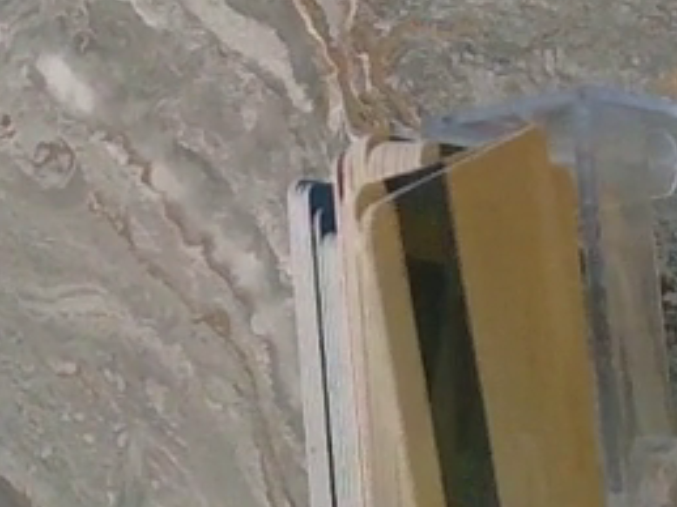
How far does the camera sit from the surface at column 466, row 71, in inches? Estimated at 9 in.
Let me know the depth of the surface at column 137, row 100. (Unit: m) It's roughly 0.30 m from the lens.
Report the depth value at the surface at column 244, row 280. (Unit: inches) Roughly 11 in.
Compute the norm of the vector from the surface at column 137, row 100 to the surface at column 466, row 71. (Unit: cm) Around 11 cm, point to point.
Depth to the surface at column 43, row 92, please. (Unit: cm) It's roughly 33 cm from the lens.
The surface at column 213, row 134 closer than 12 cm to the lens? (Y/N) N
